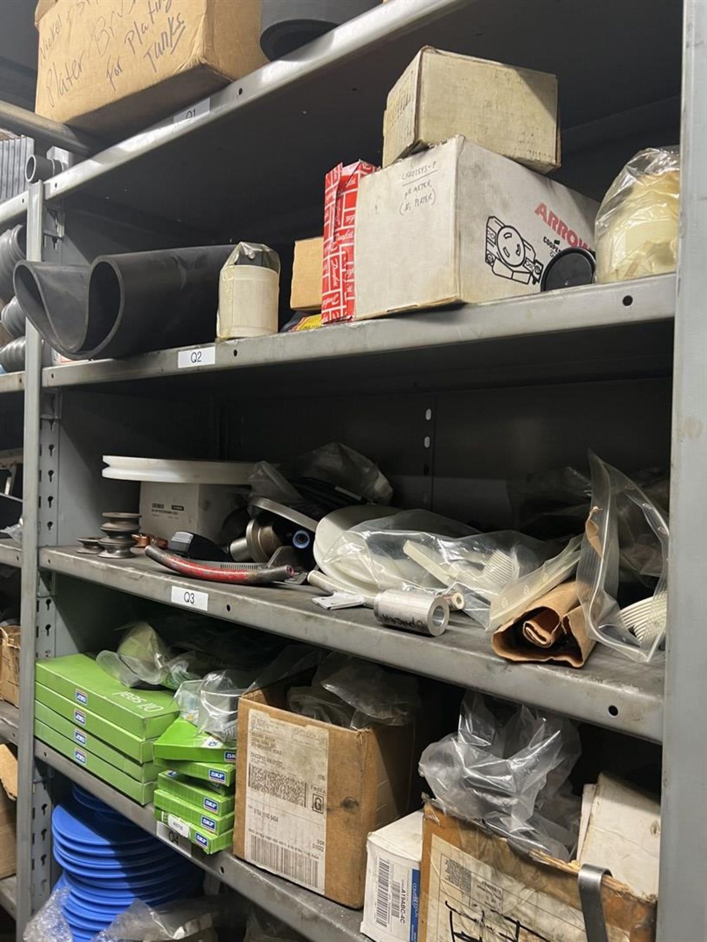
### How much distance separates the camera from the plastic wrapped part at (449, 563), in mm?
1413 mm from the camera.

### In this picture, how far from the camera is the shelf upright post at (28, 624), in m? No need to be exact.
Roughly 1.98 m from the viewpoint.

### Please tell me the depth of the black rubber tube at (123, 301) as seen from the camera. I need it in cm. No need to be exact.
156 cm from the camera.

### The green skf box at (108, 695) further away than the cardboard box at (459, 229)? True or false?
true

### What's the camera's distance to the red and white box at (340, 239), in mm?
Maybe 1361 mm.

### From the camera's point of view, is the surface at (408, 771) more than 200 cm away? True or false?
false

